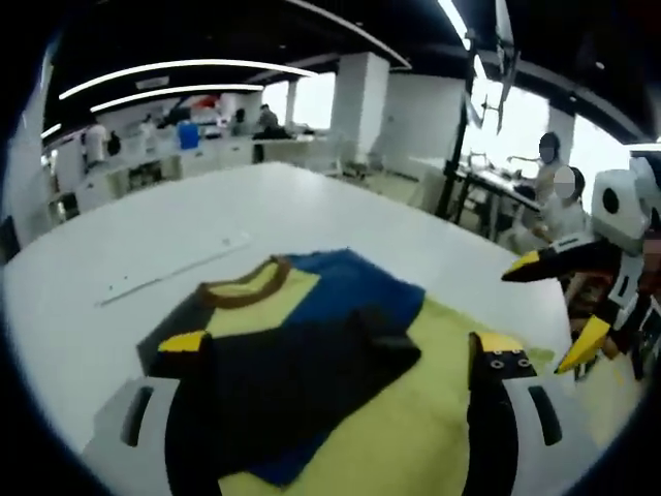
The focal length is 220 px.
(1) Which is closer: point (x=373, y=130), the garment at (x=294, y=346)? Reply in plain English. Not visible? Then just say "missing".
Solution: Weighing point (x=373, y=130) against the garment at (x=294, y=346) for camera distance, the nearer is the garment at (x=294, y=346).
(2) Estimate the distance between the camera and point (x=454, y=363). Reply in plain English.
Solution: From where the picture was taken, point (x=454, y=363) is about 7.3 inches away.
(3) Locate a yellow-green template cloth with one point. Not visible? Then just say "missing".
Solution: (x=439, y=413)
